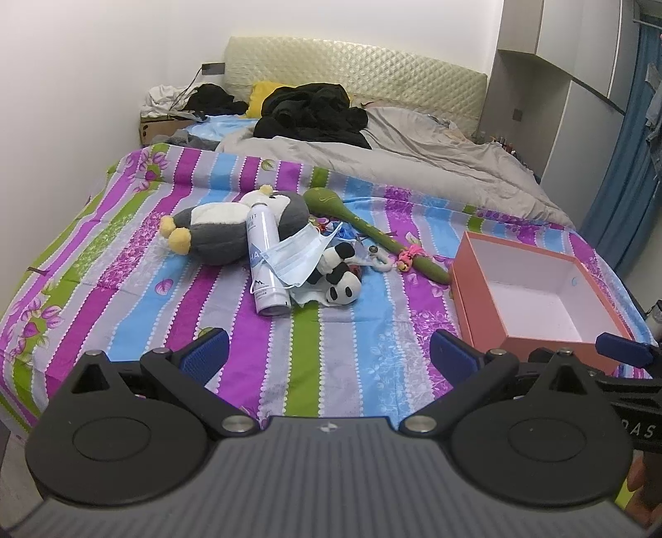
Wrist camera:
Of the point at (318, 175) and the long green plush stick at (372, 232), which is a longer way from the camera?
the point at (318, 175)
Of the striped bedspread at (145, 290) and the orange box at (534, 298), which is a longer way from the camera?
the orange box
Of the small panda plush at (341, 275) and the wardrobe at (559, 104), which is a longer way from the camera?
the wardrobe
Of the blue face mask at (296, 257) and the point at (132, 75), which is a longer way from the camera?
the point at (132, 75)
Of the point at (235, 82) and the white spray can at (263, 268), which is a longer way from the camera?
the point at (235, 82)
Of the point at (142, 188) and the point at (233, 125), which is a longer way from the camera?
the point at (233, 125)
